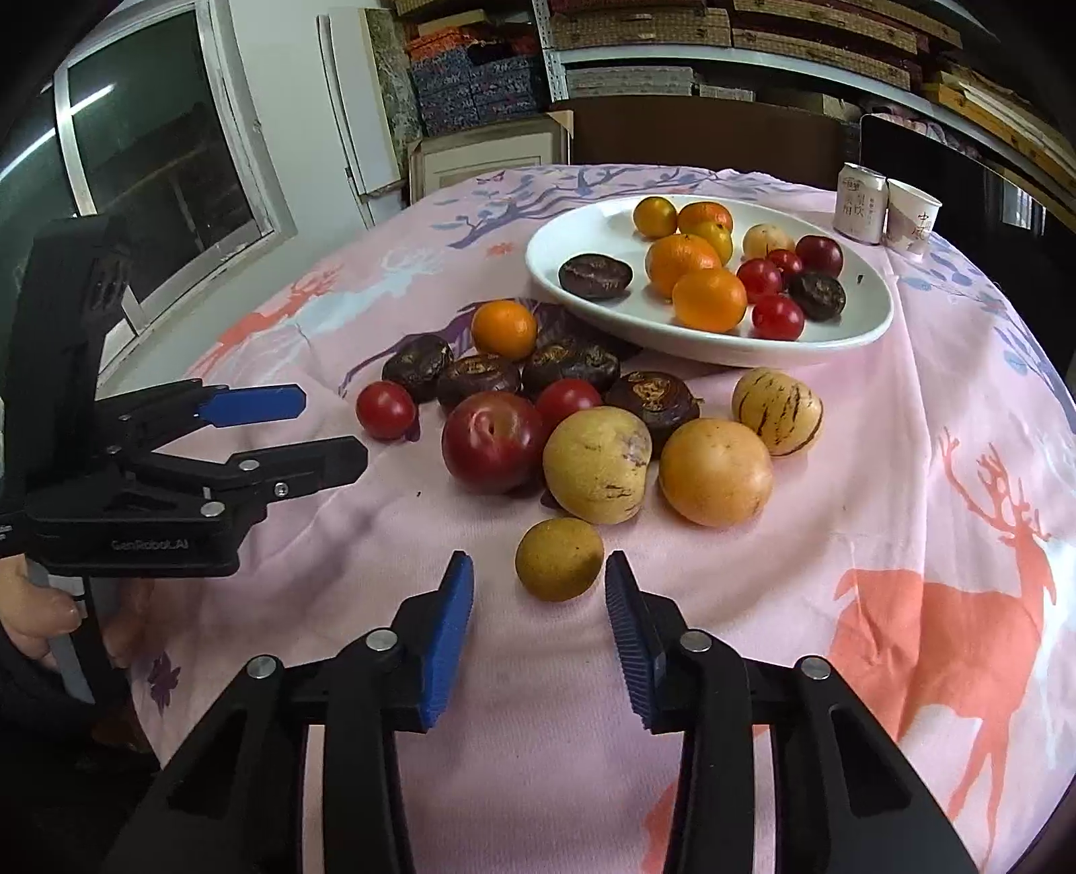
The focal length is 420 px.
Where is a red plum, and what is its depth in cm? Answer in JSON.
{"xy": [493, 442], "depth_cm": 14.6}
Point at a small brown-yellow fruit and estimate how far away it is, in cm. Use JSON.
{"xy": [559, 559], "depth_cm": 12.3}
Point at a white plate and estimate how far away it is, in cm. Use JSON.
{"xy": [559, 249], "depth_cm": 27.8}
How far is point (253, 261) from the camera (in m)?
0.953
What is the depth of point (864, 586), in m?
0.111
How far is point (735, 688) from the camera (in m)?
0.062
